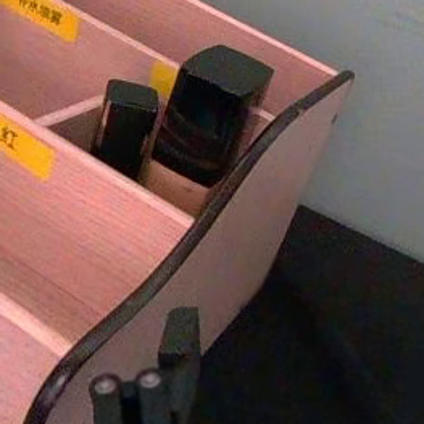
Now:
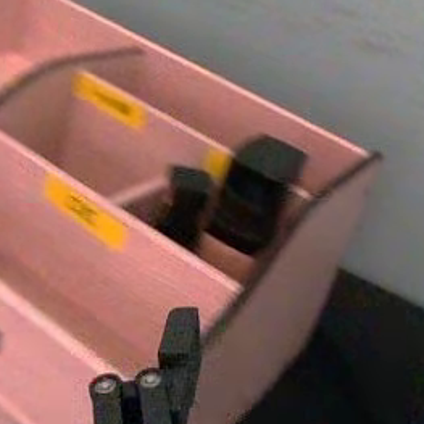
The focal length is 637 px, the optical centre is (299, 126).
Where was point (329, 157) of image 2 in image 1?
[294, 75]
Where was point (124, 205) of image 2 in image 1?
[54, 127]
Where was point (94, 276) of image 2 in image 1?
[17, 210]
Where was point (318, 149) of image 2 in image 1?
[281, 66]
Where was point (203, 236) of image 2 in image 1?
[150, 163]
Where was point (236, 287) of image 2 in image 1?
[188, 222]
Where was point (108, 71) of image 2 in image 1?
out of view
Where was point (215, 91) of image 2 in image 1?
[161, 0]
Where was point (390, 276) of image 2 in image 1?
[351, 212]
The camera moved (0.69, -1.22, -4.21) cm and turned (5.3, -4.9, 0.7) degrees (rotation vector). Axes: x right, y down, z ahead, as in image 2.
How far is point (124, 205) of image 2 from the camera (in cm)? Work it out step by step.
In image 1: (54, 127)
Lens distortion: small
Without the rotation = (54, 127) rotated by (-5.3, 4.9, -0.7) degrees = (114, 188)
Disparity in y = 188 - 205 = -17 px
Pixels from centre = 188 - 126 = 62 px
Depth = (focal length · move down - pixels from centre · move ahead) / disparity = (637 · (-1.22) - 62 · (-4.21)) / (-17) = (-777.14 - (-261.02)) / (-17) = -516.12 / (-17) = 30.4 cm
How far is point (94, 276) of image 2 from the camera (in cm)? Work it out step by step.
In image 1: (17, 210)
Lens distortion: small
Without the rotation = (17, 210) rotated by (-5.3, 4.9, -0.7) degrees = (77, 270)
Disparity in x = 77 - 94 = -17 px
Pixels from centre = 77 - 299 = -222 px
Depth = (focal length · move right - pixels from centre · move ahead) / disparity = (637 · 0.69 - (-222) · (-4.21)) / (-17) = (439.53 - 934.62) / (-17) = -495.09 / (-17) = 29.1 cm
